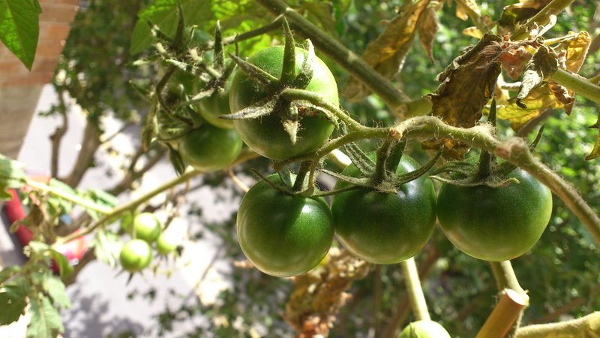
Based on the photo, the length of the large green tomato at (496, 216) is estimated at 1.5 inches.
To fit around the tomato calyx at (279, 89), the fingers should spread 1.6 inches.
